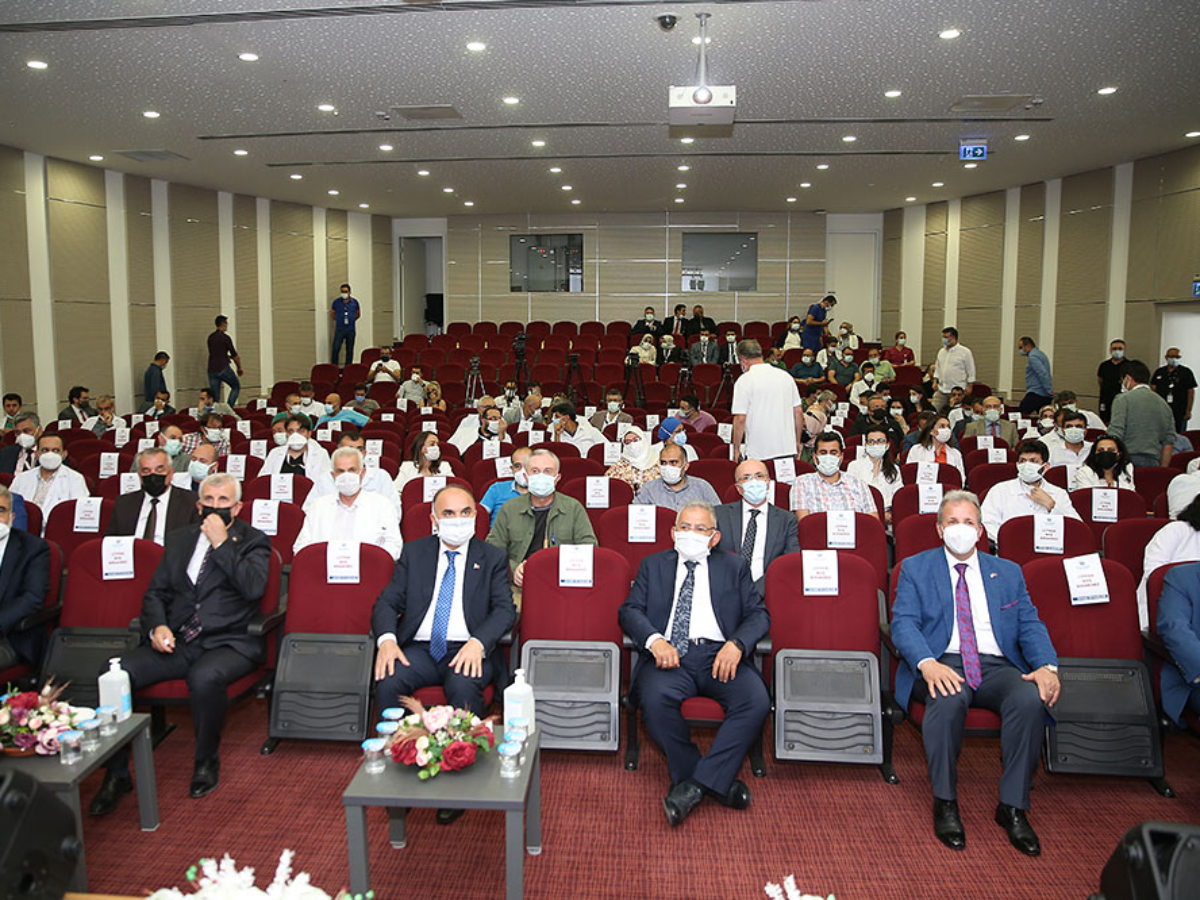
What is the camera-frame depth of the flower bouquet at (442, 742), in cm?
284.7
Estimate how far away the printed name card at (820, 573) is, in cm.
393.6
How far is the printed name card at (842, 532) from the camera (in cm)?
480.9
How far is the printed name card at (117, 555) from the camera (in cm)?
426.2
